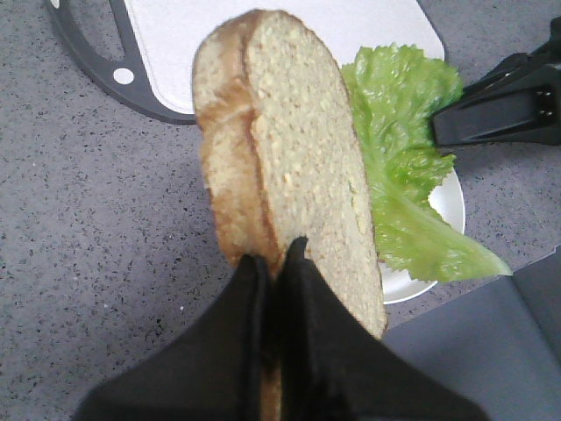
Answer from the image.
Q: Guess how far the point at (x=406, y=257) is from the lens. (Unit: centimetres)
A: 27.2 cm from the camera.
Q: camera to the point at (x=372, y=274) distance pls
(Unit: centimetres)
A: 19.4 cm, roughly.
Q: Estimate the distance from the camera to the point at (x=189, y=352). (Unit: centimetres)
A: Somewhere near 7.2 cm.
